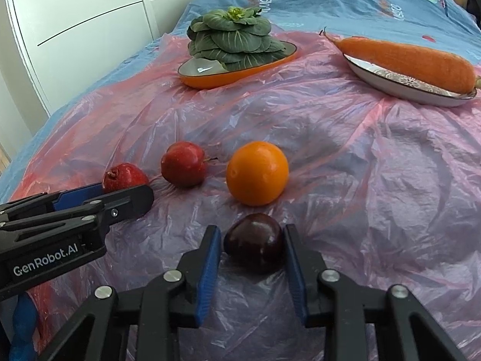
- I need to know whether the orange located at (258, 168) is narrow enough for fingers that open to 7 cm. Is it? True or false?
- True.
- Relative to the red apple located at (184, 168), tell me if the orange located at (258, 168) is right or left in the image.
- Right.
